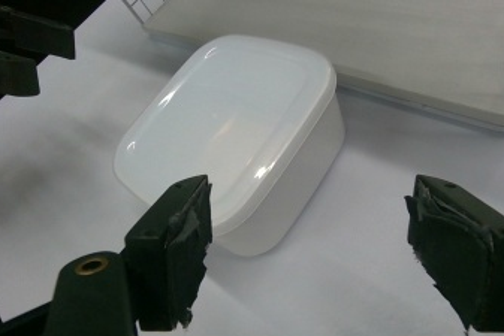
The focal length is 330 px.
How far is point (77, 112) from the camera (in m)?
0.367
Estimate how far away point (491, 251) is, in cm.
6.4
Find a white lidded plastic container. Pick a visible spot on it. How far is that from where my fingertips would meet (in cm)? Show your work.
Where the fingertips would meet: pixel (309, 197), depth ≈ 11.2 cm
White lidded plastic container: pixel (229, 141), depth ≈ 17.6 cm
Forward = object depth - fingertip depth = 17.6 - 11.2 = 6.4 cm
Right of the fingertips ≈ -3.8 cm
Down from the fingertips ≈ -2.7 cm
Straight-line distance = √(forward² + right² + down²) = √(6.4² + (-3.8)² + (-2.7)²) = 7.9 cm
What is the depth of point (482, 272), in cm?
6.7
